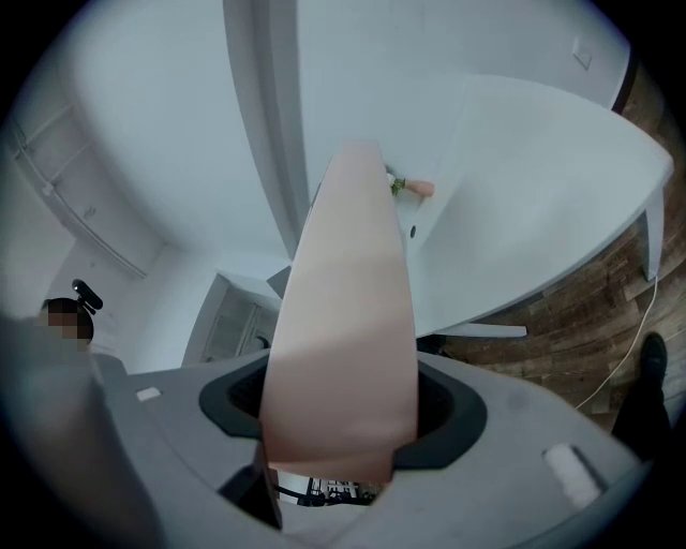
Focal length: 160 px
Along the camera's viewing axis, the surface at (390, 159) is 0.582 m out.
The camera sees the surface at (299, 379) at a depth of 0.068 m.
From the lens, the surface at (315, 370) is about 0.070 m away.
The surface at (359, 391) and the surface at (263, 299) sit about 3.093 m from each other.
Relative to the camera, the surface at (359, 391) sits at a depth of 0.064 m.
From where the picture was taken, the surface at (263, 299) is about 2.754 m away.
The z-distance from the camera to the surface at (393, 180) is 0.524 m.
